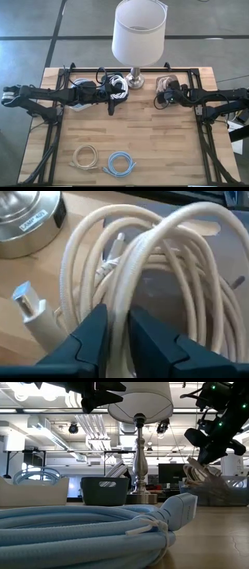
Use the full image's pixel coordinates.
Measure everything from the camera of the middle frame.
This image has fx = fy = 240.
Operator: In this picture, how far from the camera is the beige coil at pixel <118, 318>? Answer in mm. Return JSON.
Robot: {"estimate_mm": 98}
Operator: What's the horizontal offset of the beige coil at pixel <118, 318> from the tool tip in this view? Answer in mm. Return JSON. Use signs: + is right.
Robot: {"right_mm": -3}
